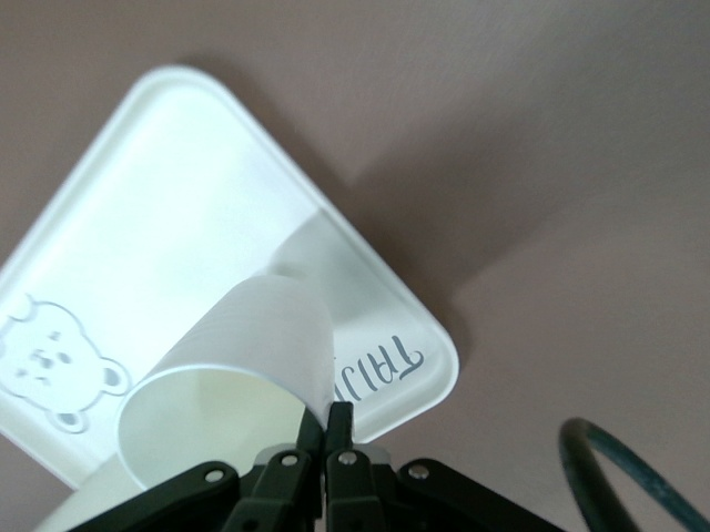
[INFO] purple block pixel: not found
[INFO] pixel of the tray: (165, 198)
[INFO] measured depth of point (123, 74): 8.3 inches
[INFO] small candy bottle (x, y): no small candy bottle visible
